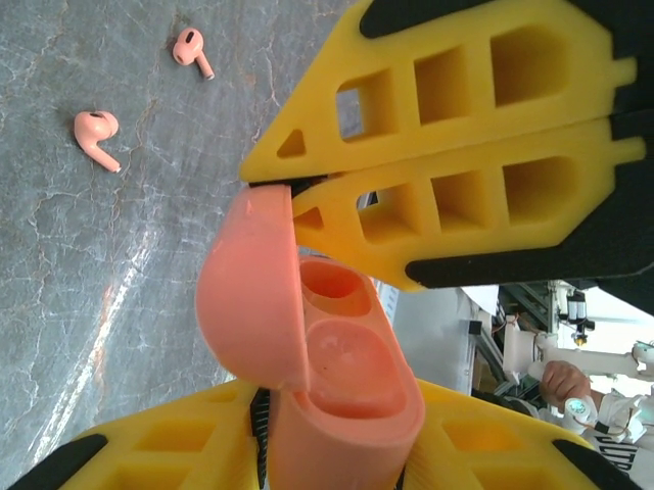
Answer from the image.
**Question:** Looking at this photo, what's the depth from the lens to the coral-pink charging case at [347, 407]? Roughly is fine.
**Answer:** Roughly 6 cm from the viewpoint.

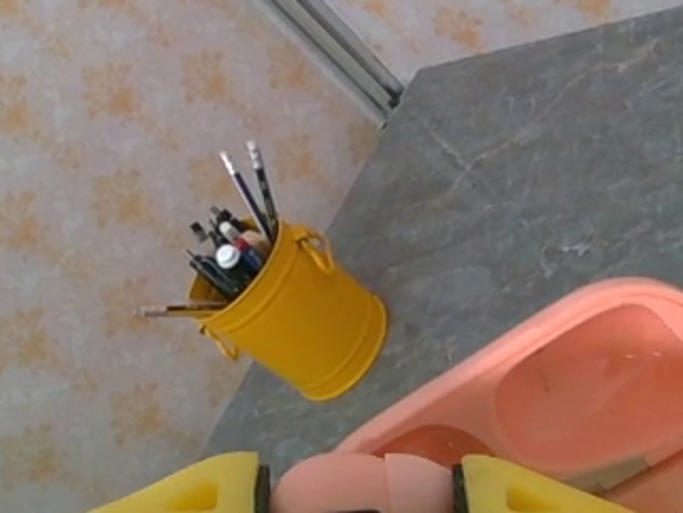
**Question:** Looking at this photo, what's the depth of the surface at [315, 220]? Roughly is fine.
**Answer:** Roughly 86 cm from the viewpoint.

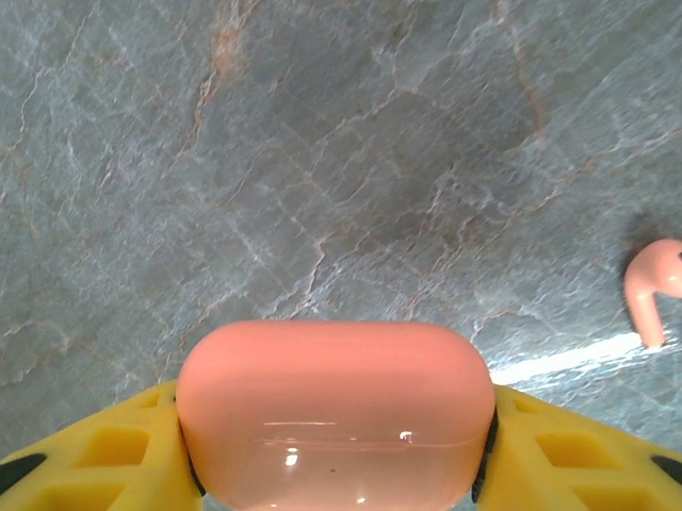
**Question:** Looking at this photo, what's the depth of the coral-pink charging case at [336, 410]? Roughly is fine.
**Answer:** Roughly 7 cm from the viewpoint.

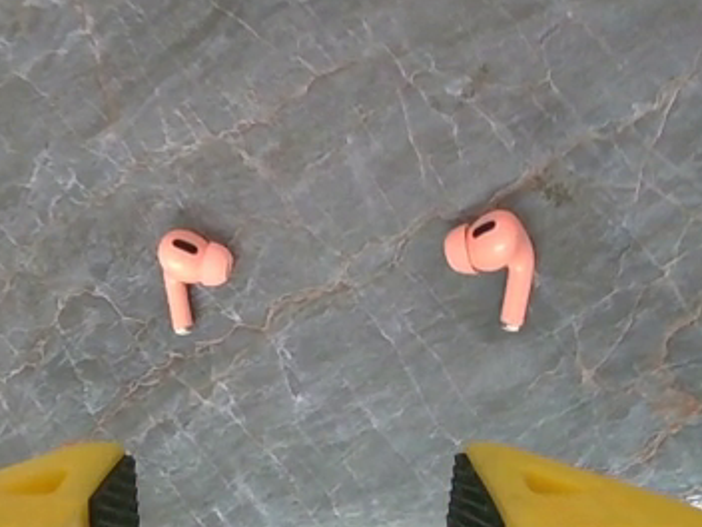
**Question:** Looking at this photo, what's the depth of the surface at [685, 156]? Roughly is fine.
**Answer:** Roughly 20 cm from the viewpoint.

